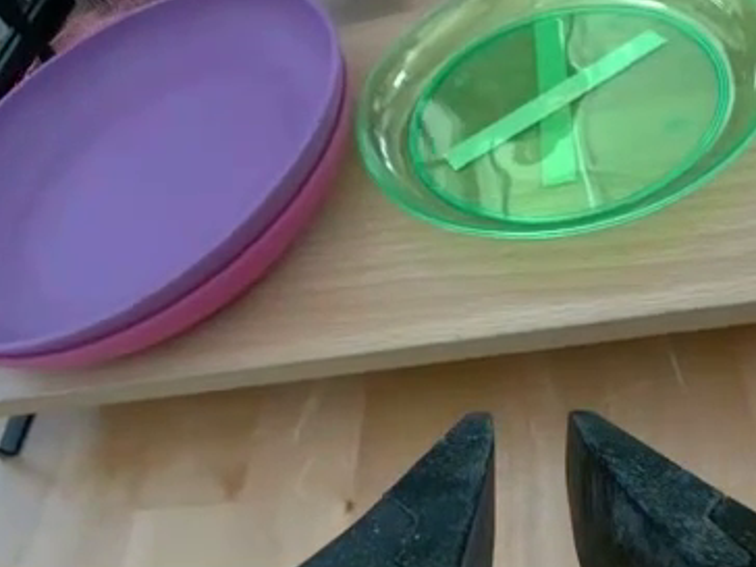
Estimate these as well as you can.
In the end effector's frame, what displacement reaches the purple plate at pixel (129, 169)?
0.164 metres to the left; 0.023 metres up; 0.211 metres forward
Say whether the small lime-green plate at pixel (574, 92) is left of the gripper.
no
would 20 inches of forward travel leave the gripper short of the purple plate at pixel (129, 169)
no
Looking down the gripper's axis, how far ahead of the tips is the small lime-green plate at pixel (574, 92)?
0.184 metres
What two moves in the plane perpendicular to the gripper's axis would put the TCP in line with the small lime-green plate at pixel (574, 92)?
0.030 metres to the right; 0.055 metres up
